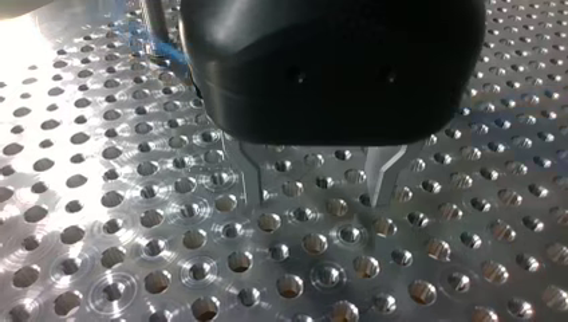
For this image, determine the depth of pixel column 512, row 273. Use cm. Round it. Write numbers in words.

Fourteen centimetres

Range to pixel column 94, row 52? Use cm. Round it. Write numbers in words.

Twenty-four centimetres

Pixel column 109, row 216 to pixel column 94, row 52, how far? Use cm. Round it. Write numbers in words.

Thirteen centimetres

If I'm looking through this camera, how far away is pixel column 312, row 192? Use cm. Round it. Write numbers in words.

Seventeen centimetres

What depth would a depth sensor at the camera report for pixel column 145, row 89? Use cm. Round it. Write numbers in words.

Twenty-two centimetres

